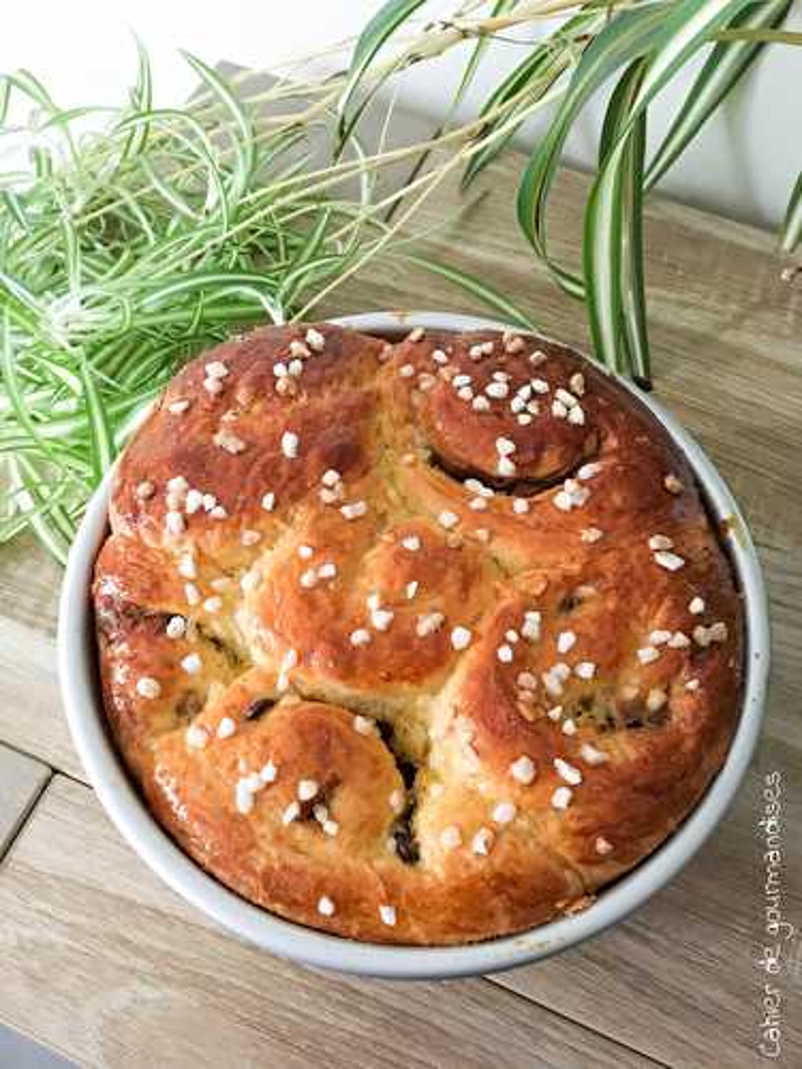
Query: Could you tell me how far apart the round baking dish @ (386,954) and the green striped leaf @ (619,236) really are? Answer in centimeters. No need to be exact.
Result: Approximately 31 cm.
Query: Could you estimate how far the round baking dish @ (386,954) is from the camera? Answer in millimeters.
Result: Approximately 627 mm.
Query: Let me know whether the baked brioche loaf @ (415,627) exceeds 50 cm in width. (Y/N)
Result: N.
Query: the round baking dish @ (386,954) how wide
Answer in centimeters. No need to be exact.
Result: Approximately 22 cm.
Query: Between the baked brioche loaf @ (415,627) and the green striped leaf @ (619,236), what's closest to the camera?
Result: The baked brioche loaf.
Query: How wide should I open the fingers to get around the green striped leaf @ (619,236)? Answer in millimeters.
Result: Approximately 23 mm.
